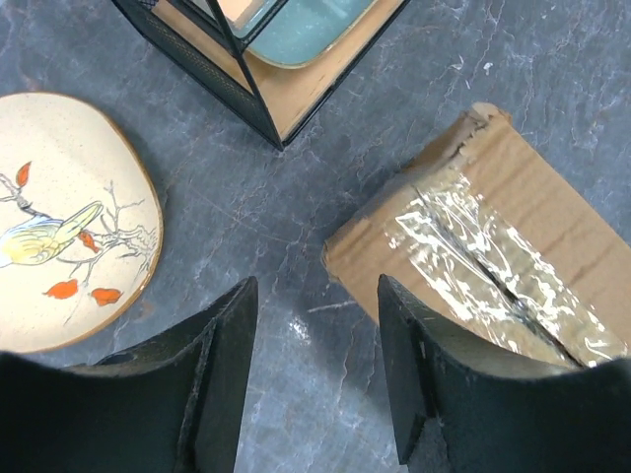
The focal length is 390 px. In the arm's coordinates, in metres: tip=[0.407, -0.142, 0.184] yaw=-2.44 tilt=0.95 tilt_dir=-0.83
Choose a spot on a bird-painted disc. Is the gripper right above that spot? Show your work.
Bird-painted disc: pixel (60, 217)
Where the gripper would land: (329, 274)
Offset right in the image ≈ -0.219 m
Offset up in the image ≈ 0.046 m
Image right, in the arm's axes = (cos(yaw), sin(yaw)) = (cos(-2.44), sin(-2.44)) = (-0.764, -0.645)
Image up, in the arm's axes = (-sin(yaw), cos(yaw)) = (0.645, -0.764)
Move = offset right × image right + offset up × image up = -0.219 × (-0.764, -0.645) + 0.046 × (0.645, -0.764) = (0.197, 0.106) m
New position = tip + move = (0.407, -0.142) + (0.197, 0.106) = (0.604, -0.036) m
Distance to move = √(0.197² + 0.106²) = 0.224 m
Lined up (within 0.02 m)? 0.224 ≥ 0.02, so no
